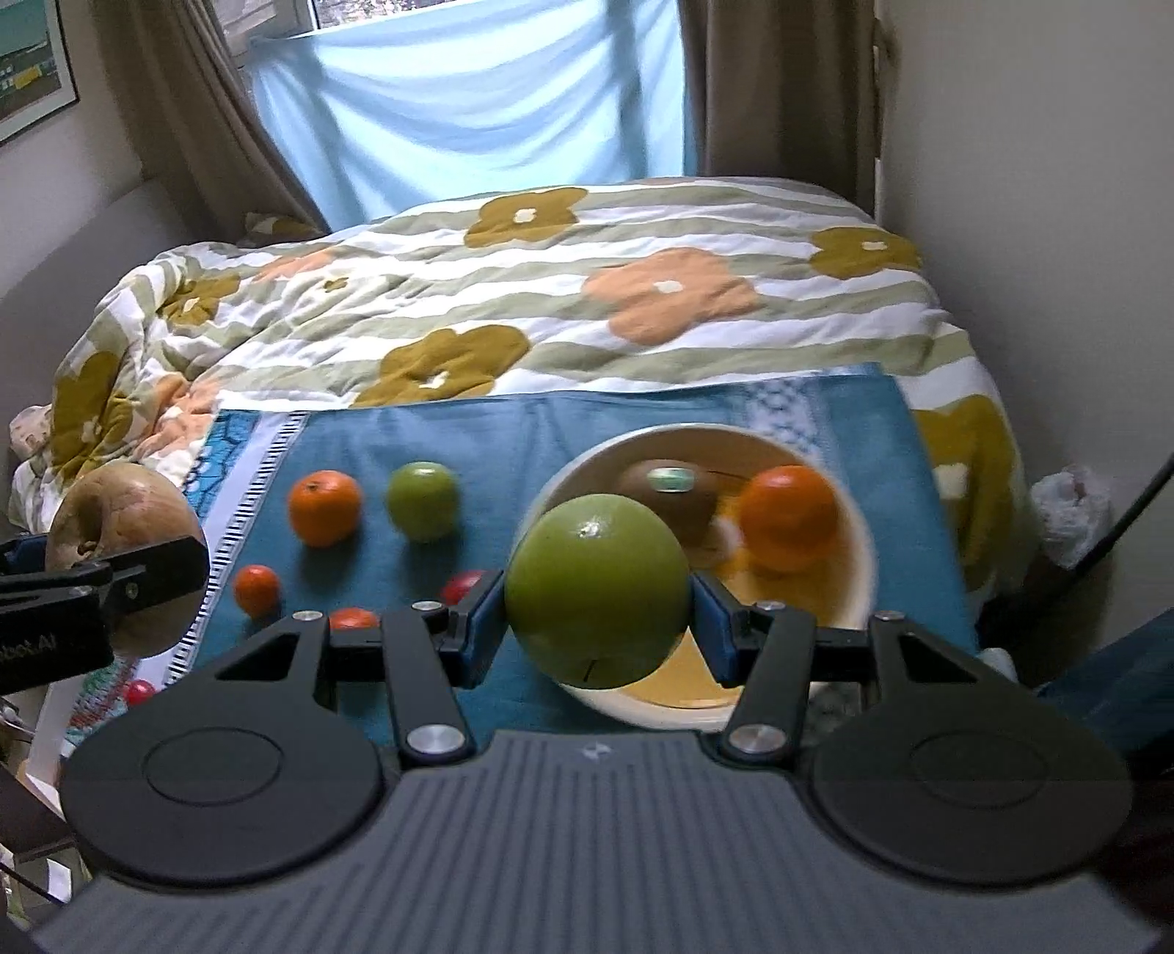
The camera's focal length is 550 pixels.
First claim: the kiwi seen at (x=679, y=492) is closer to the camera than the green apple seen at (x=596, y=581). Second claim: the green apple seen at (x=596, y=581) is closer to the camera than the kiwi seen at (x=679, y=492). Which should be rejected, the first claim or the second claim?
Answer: the first claim
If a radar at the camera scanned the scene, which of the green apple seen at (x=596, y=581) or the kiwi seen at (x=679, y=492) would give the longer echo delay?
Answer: the kiwi
